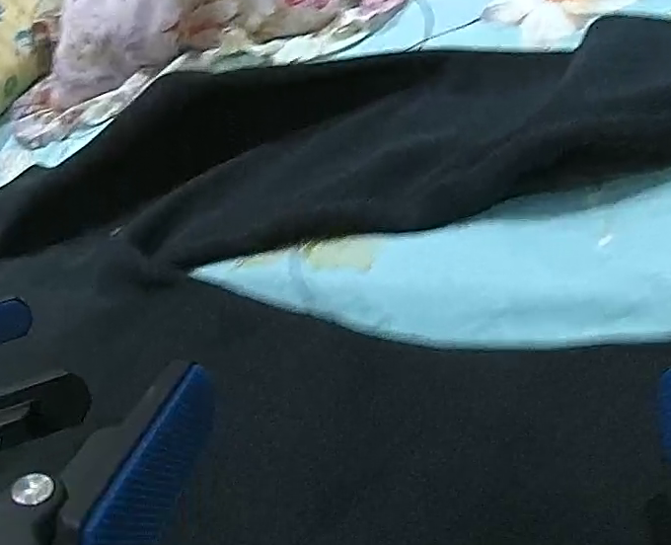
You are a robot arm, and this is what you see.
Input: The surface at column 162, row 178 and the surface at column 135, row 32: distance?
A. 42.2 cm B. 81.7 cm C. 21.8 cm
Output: C
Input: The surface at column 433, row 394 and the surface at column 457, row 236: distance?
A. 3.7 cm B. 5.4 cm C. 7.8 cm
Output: C
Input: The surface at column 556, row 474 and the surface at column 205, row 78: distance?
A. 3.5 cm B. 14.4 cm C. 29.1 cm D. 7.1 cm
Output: C
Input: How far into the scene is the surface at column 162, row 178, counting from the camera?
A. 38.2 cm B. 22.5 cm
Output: A
